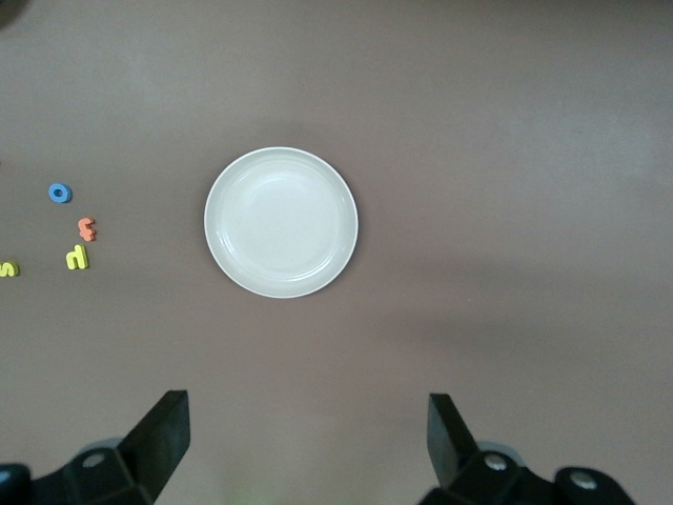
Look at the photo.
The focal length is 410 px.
Camera-to-spot at pixel (x=324, y=467) range?
=> 0.641 metres
Depth of the spot at pixel (x=44, y=314) from the viewer?
=> 0.578 metres
What depth would a depth sensor at the camera report for the spot at pixel (x=506, y=254)?
=> 0.566 metres
i need the depth for the spot at pixel (x=327, y=299)
=> 0.577 metres
